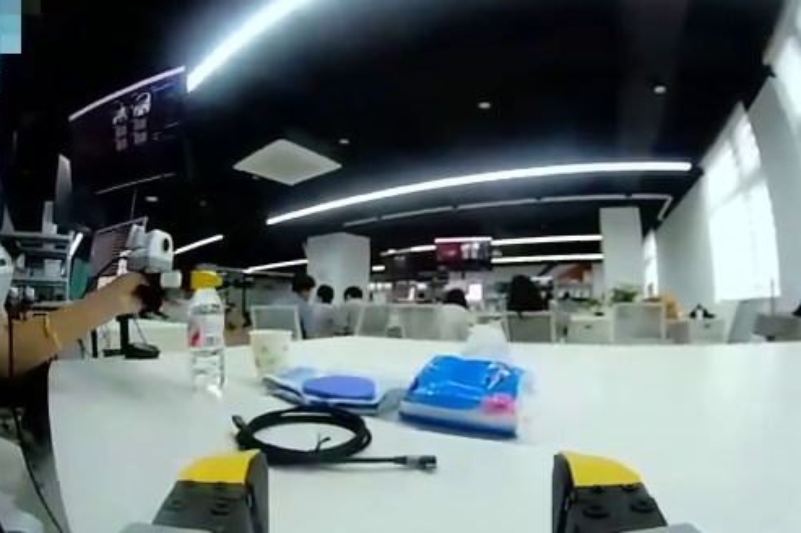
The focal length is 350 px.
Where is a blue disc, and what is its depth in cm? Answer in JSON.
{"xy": [333, 387], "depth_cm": 46.4}
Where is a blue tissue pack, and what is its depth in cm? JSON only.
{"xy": [460, 395], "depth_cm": 35.8}
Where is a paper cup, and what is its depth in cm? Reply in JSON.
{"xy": [268, 343], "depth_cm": 55.1}
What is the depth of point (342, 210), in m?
4.915
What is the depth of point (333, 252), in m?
5.077
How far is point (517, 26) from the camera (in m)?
1.727
